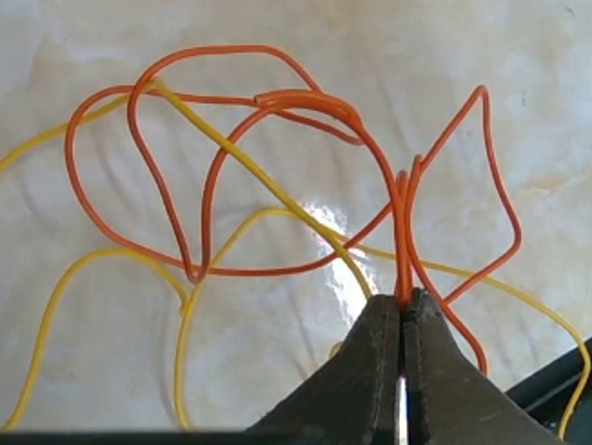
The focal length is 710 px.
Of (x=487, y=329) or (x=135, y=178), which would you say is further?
(x=487, y=329)

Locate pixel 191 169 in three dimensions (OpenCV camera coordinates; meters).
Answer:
(-0.031, -0.016, 0.223)

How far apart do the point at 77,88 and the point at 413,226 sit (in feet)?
0.379

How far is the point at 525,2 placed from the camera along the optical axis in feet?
0.880

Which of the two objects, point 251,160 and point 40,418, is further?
point 251,160

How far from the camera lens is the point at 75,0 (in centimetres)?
21.4

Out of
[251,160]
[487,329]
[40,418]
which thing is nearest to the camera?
[40,418]

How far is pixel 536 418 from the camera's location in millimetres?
261

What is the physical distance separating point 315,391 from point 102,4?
0.160m

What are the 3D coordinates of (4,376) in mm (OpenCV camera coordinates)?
(-77, 42, 203)

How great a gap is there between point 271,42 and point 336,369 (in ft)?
0.503

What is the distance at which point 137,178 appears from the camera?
0.217 metres

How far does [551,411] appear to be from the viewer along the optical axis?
0.263m

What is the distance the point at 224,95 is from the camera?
8.93 inches

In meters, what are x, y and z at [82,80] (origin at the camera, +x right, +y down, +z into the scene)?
(-0.060, -0.041, 0.214)

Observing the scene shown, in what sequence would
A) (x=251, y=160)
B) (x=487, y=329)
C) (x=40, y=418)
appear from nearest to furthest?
(x=40, y=418), (x=251, y=160), (x=487, y=329)

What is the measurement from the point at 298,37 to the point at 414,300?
0.127 metres

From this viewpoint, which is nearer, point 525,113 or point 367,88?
point 367,88

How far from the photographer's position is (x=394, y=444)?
0.077 metres

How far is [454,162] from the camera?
254 millimetres

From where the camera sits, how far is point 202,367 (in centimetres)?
22.1

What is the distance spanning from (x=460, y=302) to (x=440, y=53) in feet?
0.298

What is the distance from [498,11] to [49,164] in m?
0.168
